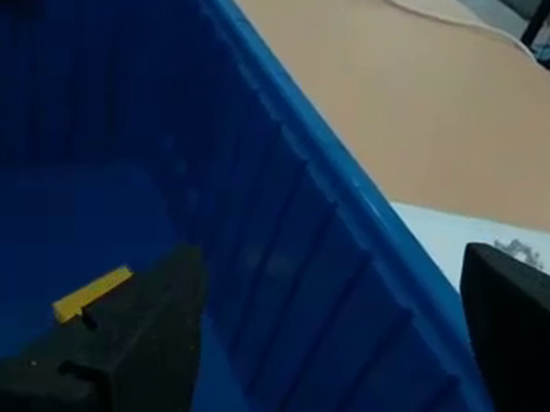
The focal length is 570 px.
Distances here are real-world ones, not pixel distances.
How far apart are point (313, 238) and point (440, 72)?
0.668m

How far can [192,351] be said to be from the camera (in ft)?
0.315

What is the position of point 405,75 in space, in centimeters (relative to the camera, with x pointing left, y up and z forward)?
(-19.5, 19.4, 83.4)

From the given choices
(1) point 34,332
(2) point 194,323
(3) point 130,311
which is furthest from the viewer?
(1) point 34,332

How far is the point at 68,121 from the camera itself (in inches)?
19.31

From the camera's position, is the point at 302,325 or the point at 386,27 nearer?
the point at 302,325

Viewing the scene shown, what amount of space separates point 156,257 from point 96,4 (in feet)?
0.675

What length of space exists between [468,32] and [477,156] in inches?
17.69

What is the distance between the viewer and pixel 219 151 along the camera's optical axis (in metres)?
0.392

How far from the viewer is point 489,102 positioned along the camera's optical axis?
846 mm

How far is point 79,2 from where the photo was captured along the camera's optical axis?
0.419 metres

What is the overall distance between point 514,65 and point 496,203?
1.507 feet

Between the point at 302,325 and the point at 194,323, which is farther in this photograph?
the point at 302,325

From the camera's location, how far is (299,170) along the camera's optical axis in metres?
0.304

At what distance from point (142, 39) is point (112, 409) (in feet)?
1.429

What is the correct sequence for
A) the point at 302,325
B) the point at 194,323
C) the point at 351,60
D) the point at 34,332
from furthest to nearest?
the point at 351,60, the point at 34,332, the point at 302,325, the point at 194,323

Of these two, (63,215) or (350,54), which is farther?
(350,54)

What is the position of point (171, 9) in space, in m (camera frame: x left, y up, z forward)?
(0.080, 0.153, 0.432)

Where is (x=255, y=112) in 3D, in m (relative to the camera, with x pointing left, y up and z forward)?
(0.011, 0.056, 0.339)

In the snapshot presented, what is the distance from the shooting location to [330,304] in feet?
0.958

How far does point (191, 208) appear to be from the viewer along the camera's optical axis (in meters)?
0.454

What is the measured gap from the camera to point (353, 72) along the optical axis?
801 millimetres

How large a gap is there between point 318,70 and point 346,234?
547 mm
